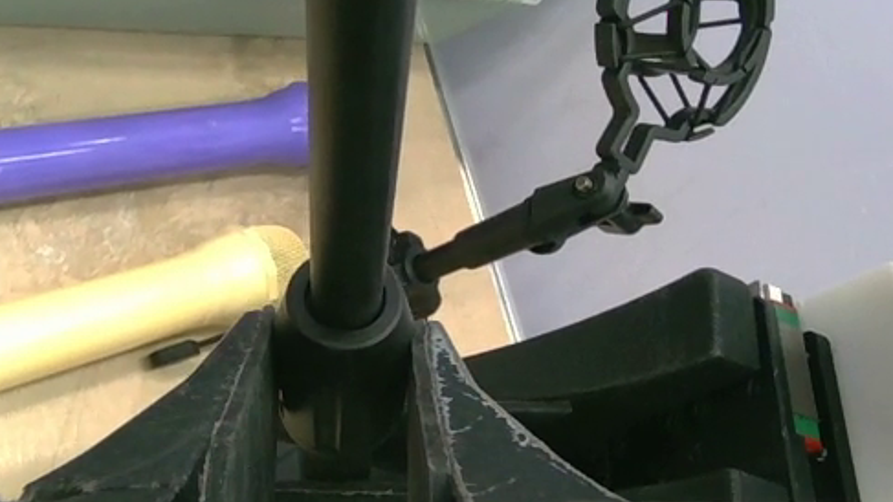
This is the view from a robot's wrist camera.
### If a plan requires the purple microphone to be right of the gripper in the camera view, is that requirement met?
no

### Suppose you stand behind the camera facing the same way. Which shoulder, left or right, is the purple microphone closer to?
left

